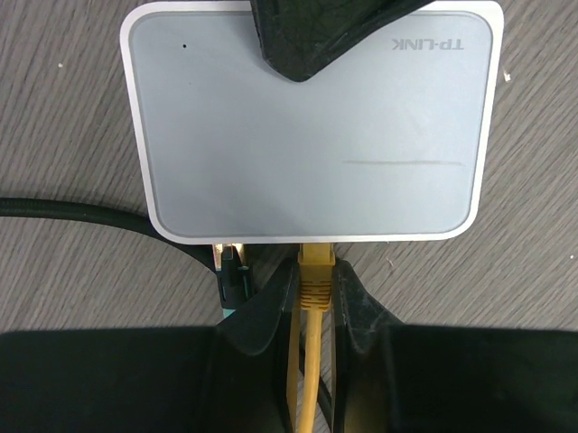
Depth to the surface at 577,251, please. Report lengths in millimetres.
145

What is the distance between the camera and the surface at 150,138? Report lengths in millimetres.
121

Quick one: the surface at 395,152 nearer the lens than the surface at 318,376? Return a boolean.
true

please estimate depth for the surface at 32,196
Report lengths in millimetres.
148

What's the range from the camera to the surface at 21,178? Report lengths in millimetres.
146

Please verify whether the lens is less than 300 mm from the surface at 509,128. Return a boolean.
true

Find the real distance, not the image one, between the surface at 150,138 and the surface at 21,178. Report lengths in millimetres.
60

